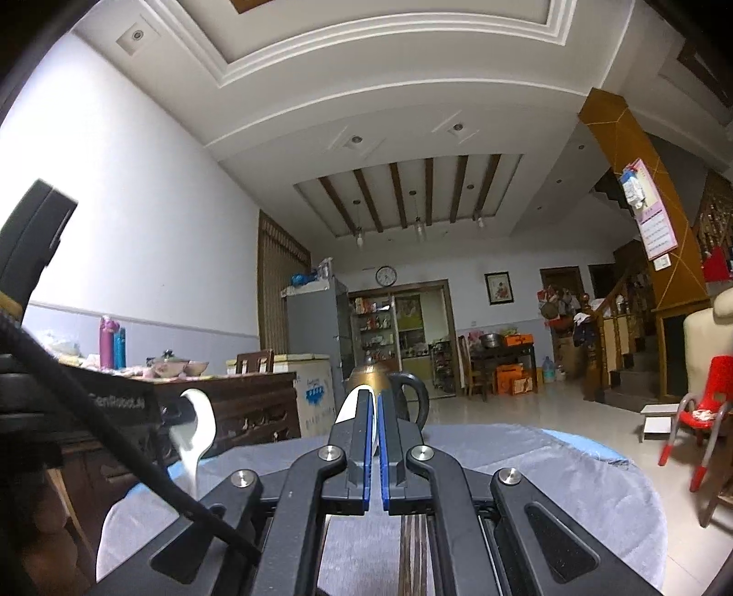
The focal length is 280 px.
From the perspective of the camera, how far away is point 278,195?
282.4cm

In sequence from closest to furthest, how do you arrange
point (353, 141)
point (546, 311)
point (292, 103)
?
1. point (292, 103)
2. point (353, 141)
3. point (546, 311)

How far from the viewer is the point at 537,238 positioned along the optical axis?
4.499 metres

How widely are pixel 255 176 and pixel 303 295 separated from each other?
1.490 m

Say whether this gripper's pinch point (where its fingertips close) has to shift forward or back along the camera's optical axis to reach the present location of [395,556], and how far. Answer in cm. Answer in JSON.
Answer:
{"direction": "forward", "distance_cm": 9.6}

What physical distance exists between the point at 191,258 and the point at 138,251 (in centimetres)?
52.8

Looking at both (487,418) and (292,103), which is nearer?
(292,103)

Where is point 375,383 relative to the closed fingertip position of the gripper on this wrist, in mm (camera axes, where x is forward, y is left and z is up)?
(500, -7, -99)

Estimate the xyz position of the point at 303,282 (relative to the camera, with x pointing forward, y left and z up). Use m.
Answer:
(3.272, 0.807, 0.489)

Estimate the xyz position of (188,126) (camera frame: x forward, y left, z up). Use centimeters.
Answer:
(150.1, 149.1, 160.7)

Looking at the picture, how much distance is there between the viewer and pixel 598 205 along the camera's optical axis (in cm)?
357.7

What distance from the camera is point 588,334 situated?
238.8 centimetres

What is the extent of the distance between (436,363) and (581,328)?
2.833 m

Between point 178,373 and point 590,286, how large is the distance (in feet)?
19.882

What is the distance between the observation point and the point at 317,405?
91.61 inches

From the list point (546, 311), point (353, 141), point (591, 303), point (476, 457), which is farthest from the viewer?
point (546, 311)

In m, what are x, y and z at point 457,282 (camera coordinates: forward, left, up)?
(4.737, -1.499, 0.716)

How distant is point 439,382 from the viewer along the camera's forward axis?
489.3cm

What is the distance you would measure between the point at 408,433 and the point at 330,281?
3.223m

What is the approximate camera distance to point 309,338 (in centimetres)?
318.7

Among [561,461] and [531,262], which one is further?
[531,262]

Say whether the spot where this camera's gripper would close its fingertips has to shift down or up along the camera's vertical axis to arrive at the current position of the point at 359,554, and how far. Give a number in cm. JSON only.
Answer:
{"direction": "down", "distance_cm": 21.9}

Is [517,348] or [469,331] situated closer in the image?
[517,348]

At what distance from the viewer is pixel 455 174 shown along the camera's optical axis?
9.567 feet

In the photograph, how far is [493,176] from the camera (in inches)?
113.32

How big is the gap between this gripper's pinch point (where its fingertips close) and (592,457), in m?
0.444

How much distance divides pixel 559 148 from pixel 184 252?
12.241 ft
